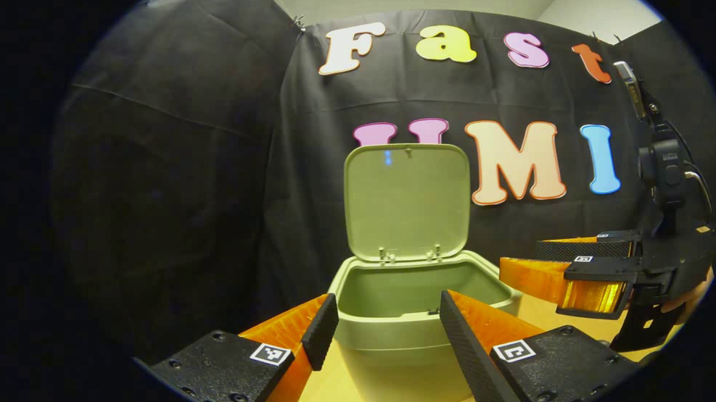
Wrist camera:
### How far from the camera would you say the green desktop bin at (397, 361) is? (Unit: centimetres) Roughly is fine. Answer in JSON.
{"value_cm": 20}

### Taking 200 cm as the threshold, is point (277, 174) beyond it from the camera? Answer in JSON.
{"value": false}

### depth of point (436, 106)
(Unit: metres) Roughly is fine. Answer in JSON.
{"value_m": 0.66}

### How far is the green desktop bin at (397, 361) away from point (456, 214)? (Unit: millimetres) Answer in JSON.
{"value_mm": 257}

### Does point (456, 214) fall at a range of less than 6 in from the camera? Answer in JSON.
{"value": false}

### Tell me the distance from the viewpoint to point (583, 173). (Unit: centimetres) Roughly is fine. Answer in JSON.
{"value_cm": 50}

